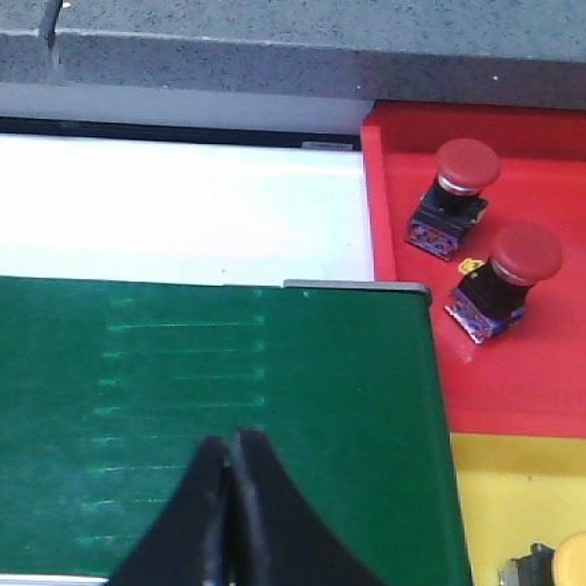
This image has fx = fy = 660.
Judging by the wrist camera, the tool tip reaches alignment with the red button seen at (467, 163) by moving up.
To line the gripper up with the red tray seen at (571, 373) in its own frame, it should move 8.0 in to the right and 4.2 in down.
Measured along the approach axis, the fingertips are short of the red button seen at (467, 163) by 11.6 in.
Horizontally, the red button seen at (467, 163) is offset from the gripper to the right.
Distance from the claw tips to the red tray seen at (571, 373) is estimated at 13.7 in.
